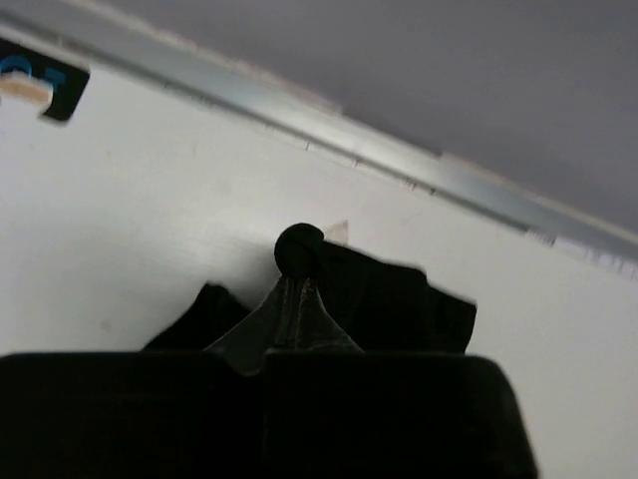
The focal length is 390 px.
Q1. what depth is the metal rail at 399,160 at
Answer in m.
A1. 0.235

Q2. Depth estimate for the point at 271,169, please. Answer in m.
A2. 0.220

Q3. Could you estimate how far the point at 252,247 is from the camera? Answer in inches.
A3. 8.4

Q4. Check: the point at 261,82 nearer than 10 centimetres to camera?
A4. no

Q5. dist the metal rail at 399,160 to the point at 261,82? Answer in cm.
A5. 9.2

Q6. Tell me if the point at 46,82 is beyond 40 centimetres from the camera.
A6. no

